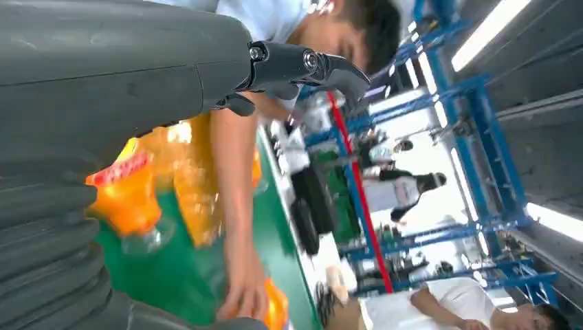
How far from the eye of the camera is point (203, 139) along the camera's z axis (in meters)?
0.56

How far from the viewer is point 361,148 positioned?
9.742ft

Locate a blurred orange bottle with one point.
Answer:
(130, 199)

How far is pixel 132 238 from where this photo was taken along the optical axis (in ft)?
1.16

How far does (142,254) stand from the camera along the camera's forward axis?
0.37 m
